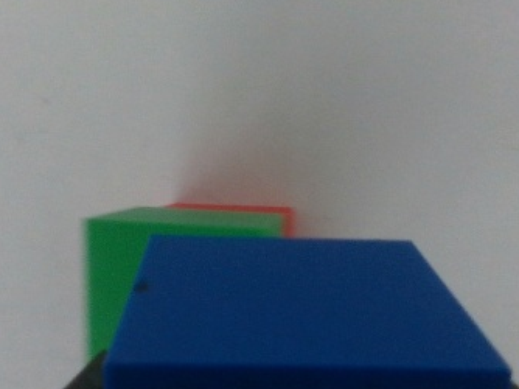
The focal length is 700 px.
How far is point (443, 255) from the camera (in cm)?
27.3
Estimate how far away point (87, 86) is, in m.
0.279
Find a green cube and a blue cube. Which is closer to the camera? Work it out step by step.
Green cube: at (131, 232), depth ~ 18.7 cm
Blue cube: at (306, 372), depth ~ 9.1 cm
Depths: 9.1 < 18.7
Answer: blue cube
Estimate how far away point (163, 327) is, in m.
0.101
